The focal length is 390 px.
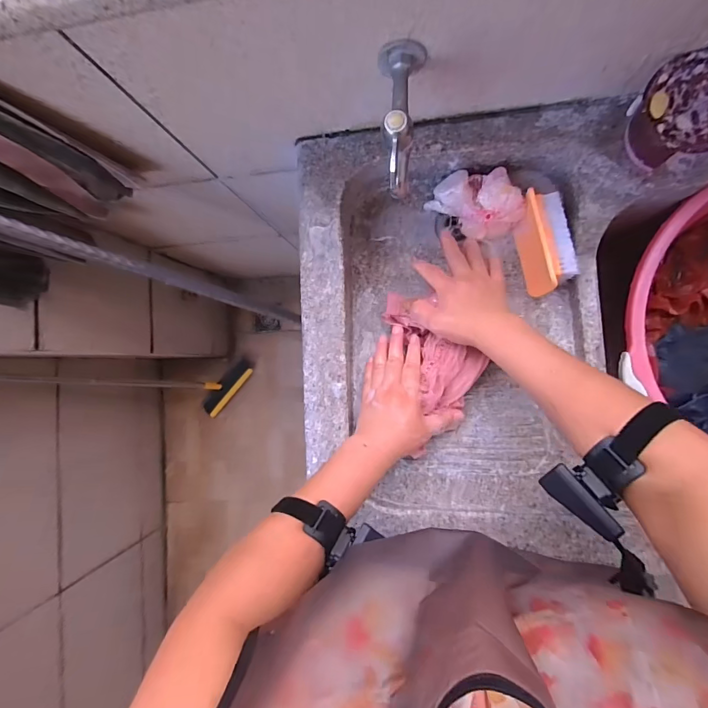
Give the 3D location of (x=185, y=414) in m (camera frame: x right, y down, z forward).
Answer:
(-0.594, 0.212, 1.378)

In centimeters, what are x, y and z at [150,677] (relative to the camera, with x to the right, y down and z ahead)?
(-14.2, 22.6, 27.4)

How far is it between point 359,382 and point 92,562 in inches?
42.36

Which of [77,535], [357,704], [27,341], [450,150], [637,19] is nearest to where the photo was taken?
[357,704]

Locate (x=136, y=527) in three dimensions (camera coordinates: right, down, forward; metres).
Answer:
(-0.703, 0.562, 1.267)

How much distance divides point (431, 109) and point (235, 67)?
228 mm

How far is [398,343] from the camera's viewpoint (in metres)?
0.522

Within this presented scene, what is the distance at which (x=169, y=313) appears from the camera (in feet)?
3.481

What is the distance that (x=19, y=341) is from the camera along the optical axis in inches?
26.22

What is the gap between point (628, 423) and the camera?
31.6cm

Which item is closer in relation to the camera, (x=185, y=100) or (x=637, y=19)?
(x=637, y=19)

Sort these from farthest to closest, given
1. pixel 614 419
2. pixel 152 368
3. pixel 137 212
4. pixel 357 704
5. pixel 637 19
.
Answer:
1. pixel 152 368
2. pixel 137 212
3. pixel 637 19
4. pixel 614 419
5. pixel 357 704

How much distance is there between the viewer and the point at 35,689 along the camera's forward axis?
91.7cm

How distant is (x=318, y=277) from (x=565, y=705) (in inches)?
18.01

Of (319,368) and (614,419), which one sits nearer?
(614,419)

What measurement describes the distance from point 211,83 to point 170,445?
1.251m

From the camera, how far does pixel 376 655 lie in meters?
0.226

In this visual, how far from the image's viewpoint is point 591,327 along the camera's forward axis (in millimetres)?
498

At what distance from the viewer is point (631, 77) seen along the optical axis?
1.439ft

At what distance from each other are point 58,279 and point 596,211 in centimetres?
87.7

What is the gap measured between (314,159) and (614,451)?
480 millimetres

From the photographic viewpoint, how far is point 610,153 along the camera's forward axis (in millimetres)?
470

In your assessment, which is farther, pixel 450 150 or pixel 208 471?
pixel 208 471
